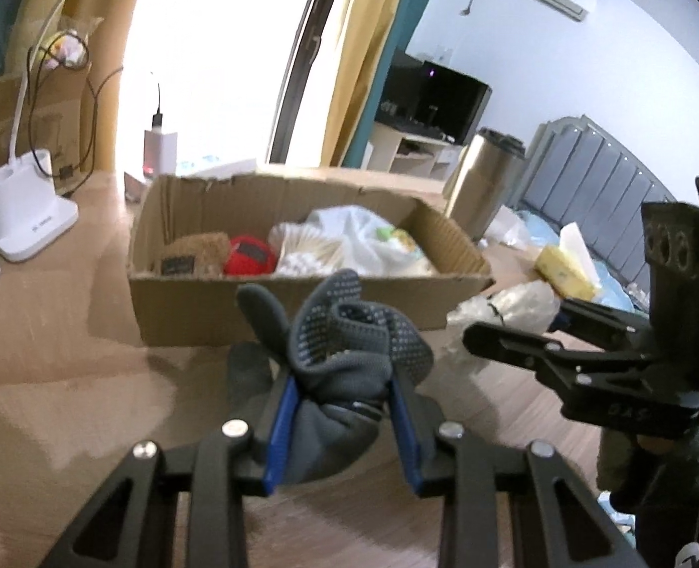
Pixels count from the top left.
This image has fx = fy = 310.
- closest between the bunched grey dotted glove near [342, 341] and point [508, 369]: The bunched grey dotted glove near [342, 341]
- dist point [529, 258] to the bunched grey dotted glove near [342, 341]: 493 mm
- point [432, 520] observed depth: 135 mm
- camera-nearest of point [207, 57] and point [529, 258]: Point [529, 258]
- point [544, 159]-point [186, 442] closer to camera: Point [186, 442]
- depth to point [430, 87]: 1574 mm
